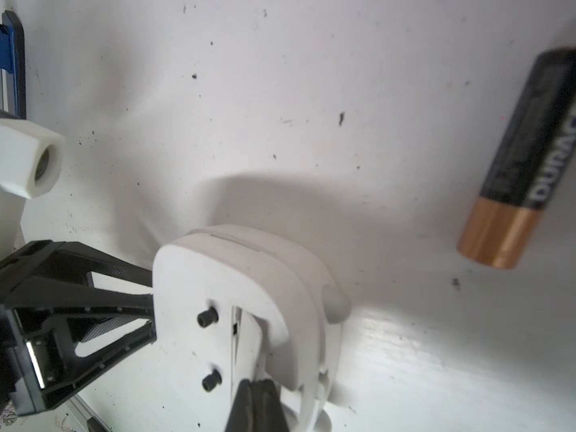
[INFO] the black-and-copper battery L/R: Right
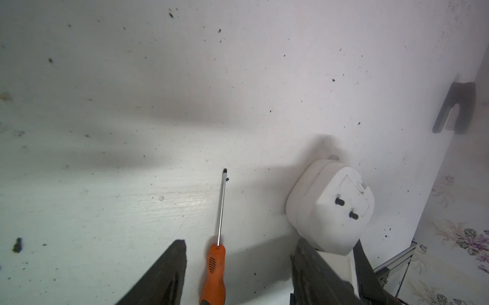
[INFO] the screwdriver L/R: Left
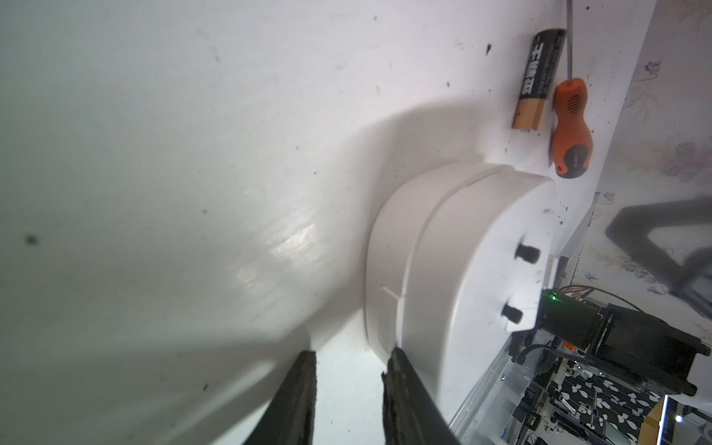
[INFO] the black-and-copper battery L/R: Right
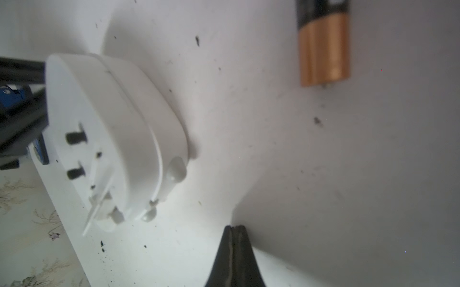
[INFO] the black-and-copper battery L/R: Right
